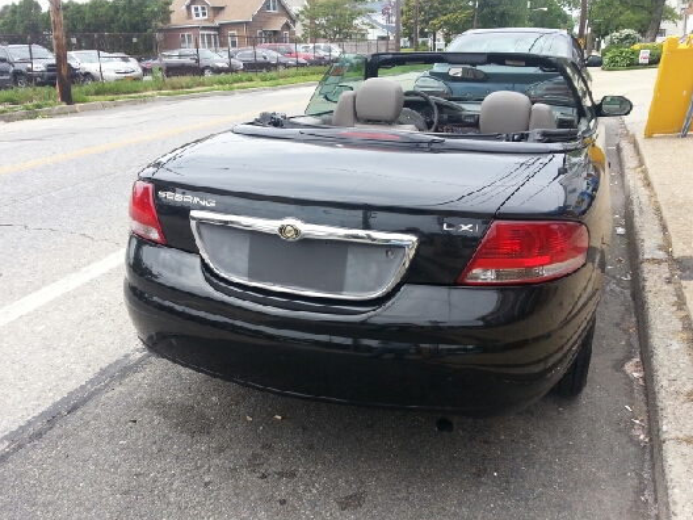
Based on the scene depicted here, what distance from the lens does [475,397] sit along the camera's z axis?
2.29 metres

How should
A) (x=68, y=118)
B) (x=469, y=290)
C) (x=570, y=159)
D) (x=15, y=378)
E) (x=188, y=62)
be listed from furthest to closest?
(x=188, y=62), (x=68, y=118), (x=15, y=378), (x=570, y=159), (x=469, y=290)

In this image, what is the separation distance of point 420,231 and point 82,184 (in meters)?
6.21

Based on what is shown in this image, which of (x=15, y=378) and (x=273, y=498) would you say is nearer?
(x=273, y=498)

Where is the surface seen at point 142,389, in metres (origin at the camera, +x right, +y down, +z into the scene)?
(-0.95, 0.60, 3.23)

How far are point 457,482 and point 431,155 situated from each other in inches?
48.2

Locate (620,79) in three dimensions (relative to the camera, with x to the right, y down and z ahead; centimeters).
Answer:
(895, -590, 2327)

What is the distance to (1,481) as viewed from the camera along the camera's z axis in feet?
8.39

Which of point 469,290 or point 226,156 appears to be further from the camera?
point 226,156

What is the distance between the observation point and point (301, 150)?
276 cm

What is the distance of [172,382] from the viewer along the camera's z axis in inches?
130

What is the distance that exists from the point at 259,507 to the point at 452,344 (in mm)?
914

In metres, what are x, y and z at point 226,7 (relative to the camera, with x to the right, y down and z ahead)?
(-11.81, -24.81, 69.49)

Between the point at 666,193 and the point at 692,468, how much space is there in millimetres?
4262

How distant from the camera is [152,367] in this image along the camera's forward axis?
3.44 metres

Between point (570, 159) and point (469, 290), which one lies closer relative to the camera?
point (469, 290)

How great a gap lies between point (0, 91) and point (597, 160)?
21.7 m

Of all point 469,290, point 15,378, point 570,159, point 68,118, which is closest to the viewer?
point 469,290

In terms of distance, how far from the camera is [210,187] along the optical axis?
2.50 m

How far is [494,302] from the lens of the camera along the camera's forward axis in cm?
220

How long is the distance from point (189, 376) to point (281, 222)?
1.34 m

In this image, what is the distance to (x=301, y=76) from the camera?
1213 inches

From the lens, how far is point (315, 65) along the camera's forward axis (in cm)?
4201
